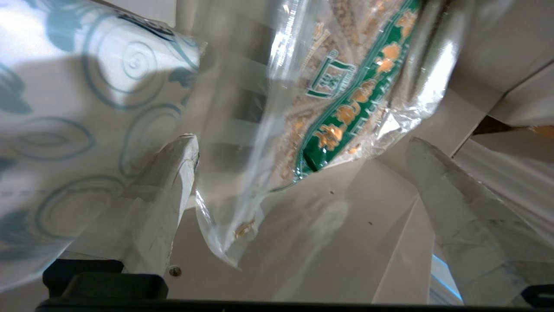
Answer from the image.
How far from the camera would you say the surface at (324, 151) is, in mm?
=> 246 millimeters
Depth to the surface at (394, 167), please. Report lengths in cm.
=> 65.5 centimeters
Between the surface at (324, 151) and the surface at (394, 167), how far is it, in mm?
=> 469 millimeters
